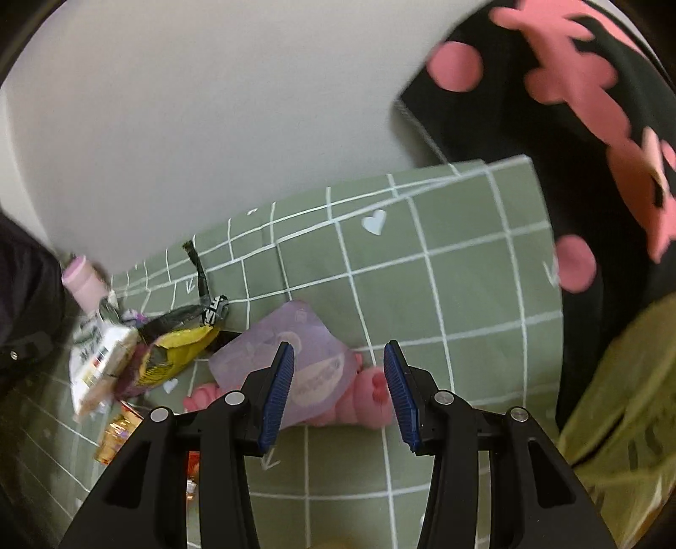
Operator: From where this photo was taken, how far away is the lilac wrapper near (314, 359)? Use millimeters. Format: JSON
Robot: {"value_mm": 151}
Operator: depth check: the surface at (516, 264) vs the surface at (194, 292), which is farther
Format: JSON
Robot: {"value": "surface at (194, 292)"}
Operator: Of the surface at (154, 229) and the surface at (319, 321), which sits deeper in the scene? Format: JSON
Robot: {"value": "surface at (154, 229)"}
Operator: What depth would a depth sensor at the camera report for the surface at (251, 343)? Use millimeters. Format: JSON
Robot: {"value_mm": 157}
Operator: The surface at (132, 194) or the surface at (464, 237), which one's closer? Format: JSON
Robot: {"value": "surface at (464, 237)"}
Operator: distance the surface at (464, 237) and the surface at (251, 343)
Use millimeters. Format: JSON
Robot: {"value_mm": 143}
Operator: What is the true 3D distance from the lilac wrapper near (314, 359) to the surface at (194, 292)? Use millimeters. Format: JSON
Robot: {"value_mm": 155}
